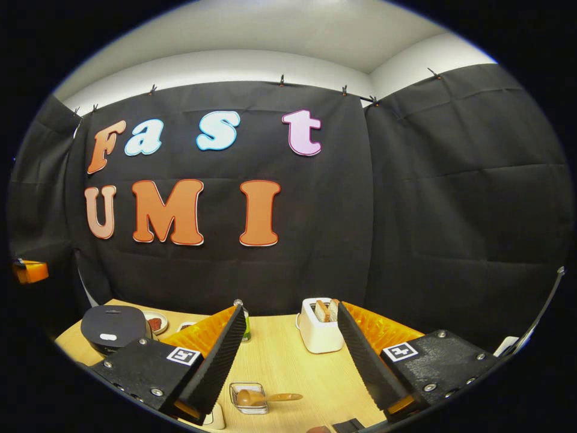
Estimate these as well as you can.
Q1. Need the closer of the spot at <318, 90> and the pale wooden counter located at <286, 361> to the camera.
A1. The pale wooden counter located at <286, 361> is closest.

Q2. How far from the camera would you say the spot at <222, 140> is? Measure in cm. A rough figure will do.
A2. The spot at <222, 140> sits about 76 centimeters away.

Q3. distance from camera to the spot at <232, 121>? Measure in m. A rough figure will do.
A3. Estimated at 0.76 meters.

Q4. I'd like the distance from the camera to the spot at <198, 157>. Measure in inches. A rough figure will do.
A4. 29 inches.

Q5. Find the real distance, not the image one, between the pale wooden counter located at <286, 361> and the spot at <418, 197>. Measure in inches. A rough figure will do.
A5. About 34 inches apart.

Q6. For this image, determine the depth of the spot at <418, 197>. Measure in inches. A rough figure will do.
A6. About 27 inches.

